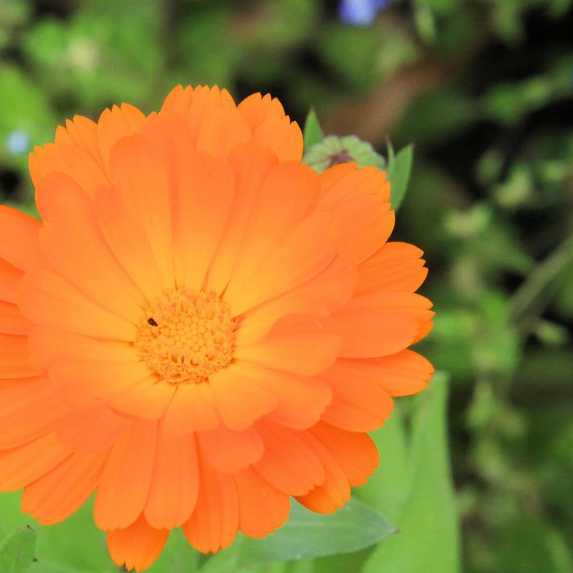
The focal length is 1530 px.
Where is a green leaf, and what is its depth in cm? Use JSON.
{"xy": [301, 541], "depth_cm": 20.8}
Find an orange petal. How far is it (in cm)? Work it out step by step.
Position in the image: (147, 199)
Edges: (127, 137), (171, 286)
Span in the image = √((171 − 127)² + (286 − 137)²) = 155 px
Real span ≈ 2.0 cm
Distance from the camera = focal length × real span / span in the image = 1530 × 2.0 / 155 = 19.7 cm
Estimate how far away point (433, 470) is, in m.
0.248
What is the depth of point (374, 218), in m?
0.191
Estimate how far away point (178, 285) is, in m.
0.222
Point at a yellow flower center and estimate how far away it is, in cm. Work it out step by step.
Position in the image: (187, 336)
Edges: (140, 357), (231, 316)
Span in the image = √((231 − 140)² + (357 − 316)²) = 100 px
Real span ≈ 1.4 cm
Distance from the camera = focal length × real span / span in the image = 1530 × 1.4 / 100 = 21.4 cm
